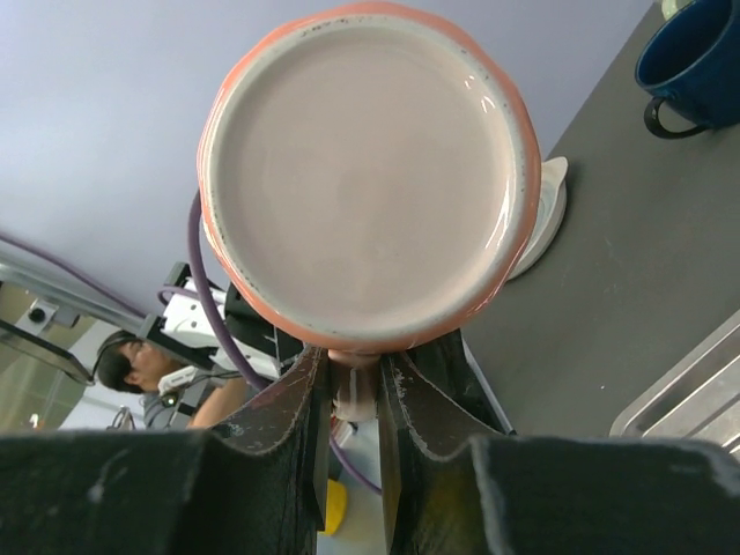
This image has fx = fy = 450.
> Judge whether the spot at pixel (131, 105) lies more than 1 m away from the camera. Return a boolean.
false
